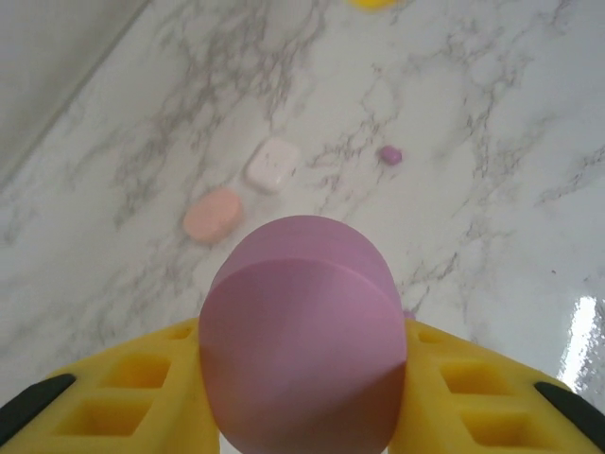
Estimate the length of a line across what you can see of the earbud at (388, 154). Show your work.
Real span ≈ 2.4 cm
Edges: (379, 150), (401, 161)
Span in pixels = √((401 - 379)² + (161 - 150)²) = 25 px
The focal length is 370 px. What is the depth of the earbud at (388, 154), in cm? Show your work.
Depth = focal length · real span / span in pixels = 370 · 2.4 / 25 = 35.5 cm
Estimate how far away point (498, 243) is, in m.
0.323
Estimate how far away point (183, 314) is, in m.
0.344
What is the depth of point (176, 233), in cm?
37.7
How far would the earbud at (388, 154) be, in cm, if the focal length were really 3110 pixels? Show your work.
Depth = focal length · real span / span in pixels = 3110 · 2.4 / 25 = 298.6 cm
